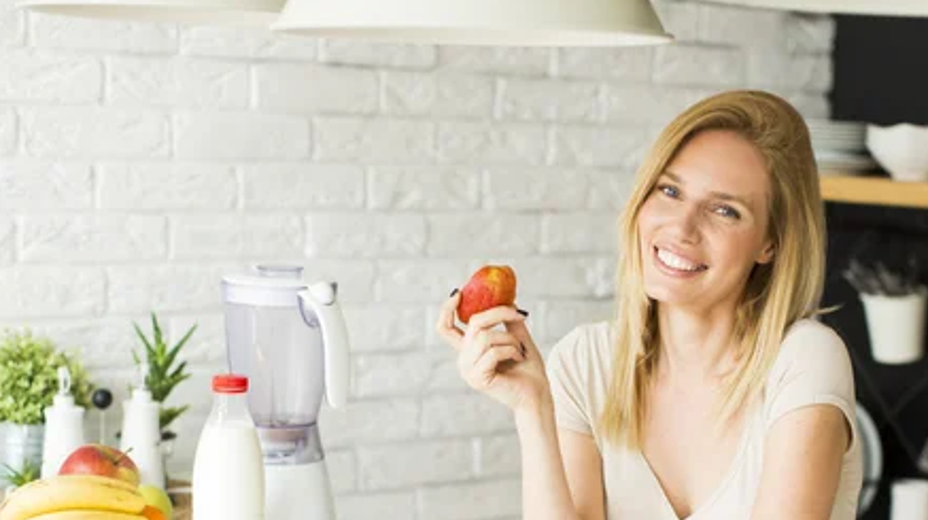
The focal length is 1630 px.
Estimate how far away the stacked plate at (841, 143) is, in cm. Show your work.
Edges: (808, 120), (875, 168)
Actual span: about 17.2 cm
Apparent span = sqrt((875 - 808)^2 + (168 - 120)^2) = 82 px
Distance = focal length * actual span / apparent span = 1630 * 17.2 / 82 = 341.9 cm
